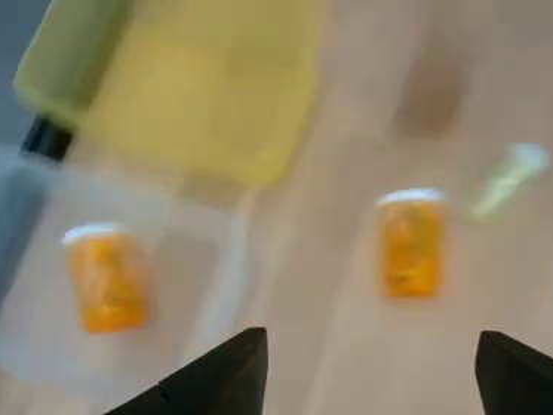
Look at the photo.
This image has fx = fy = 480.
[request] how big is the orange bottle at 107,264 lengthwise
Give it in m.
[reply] 0.072 m
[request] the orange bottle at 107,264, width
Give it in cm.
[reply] 4.4 cm
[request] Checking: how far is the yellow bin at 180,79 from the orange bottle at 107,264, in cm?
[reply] 16.4 cm
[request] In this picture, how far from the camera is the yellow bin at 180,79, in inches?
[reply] 14.9 in
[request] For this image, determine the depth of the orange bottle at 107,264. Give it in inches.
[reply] 12.4 in
